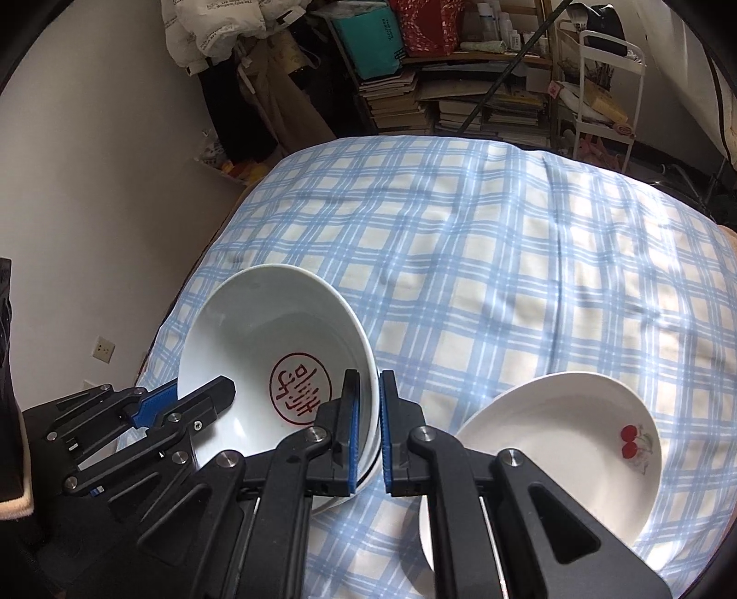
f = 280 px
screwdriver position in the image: No screwdriver in view.
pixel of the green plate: Can't see any green plate.
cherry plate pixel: <566, 443>
